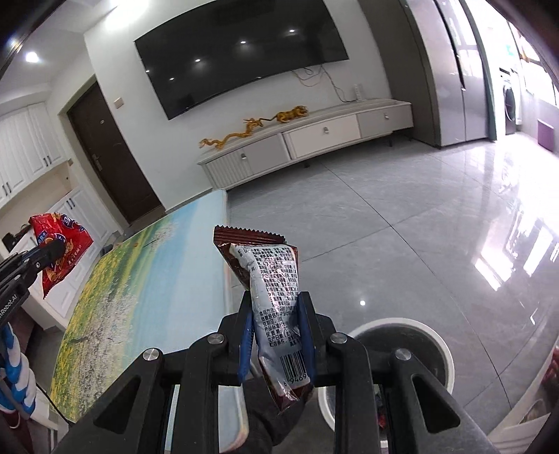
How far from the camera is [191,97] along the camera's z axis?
127.4cm

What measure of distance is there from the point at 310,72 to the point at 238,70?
0.584m

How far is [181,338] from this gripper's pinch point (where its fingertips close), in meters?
0.185

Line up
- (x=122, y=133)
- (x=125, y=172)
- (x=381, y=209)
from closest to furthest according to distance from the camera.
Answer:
(x=381, y=209) < (x=122, y=133) < (x=125, y=172)

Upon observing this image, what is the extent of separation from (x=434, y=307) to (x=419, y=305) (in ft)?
0.188

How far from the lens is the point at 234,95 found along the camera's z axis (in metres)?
1.377

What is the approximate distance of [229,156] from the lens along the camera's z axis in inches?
55.60

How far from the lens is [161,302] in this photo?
305 mm

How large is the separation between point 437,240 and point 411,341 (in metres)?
0.606

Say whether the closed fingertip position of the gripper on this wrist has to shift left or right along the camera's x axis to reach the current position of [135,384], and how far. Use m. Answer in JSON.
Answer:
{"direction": "left", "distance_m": 0.047}

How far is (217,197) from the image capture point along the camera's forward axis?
543 mm

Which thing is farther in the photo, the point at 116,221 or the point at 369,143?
the point at 116,221

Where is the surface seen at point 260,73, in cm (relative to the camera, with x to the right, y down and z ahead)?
(-11.6, -129.7, 126.5)

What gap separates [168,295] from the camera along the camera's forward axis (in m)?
0.312

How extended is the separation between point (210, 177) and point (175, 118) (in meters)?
0.635

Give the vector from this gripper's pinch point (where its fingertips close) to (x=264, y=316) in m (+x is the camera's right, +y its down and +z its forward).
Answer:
(-0.007, -0.001, -0.029)

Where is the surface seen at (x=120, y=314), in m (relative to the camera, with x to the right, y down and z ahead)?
(-0.300, 0.138, 0.319)

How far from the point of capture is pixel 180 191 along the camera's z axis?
1.808 meters

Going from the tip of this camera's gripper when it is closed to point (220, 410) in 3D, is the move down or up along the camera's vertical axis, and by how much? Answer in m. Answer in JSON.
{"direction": "down", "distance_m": 0.124}

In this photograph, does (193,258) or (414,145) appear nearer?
(193,258)

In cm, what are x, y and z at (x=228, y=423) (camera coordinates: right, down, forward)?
(-4.4, 16.6, 14.3)

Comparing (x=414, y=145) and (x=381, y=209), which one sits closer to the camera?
(x=381, y=209)

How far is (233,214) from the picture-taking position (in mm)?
1482

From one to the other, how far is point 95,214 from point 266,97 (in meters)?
2.446

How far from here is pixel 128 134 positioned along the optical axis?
137.3 cm

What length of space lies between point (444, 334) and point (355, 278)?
39.6 centimetres

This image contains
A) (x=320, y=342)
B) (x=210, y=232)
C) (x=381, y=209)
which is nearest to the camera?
(x=320, y=342)
